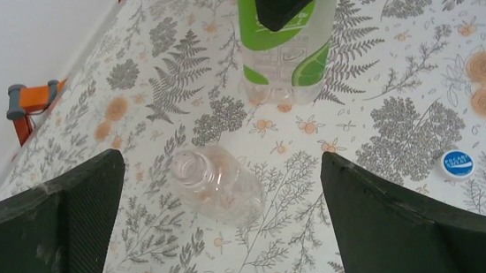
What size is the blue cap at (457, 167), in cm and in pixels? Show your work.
True span ≈ 2.8 cm
Edges: (457, 150), (457, 178)
Span in pixels = 178 - 150 = 28 px
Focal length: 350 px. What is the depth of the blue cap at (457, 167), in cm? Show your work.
Depth = focal length × true span / span in pixels = 350 × 2.8 / 28 = 35.0 cm
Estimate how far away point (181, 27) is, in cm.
55.9
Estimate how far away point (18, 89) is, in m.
0.588
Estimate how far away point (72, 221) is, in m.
0.097
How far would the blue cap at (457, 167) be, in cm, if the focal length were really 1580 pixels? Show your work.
Depth = focal length × true span / span in pixels = 1580 × 2.8 / 28 = 158.0 cm
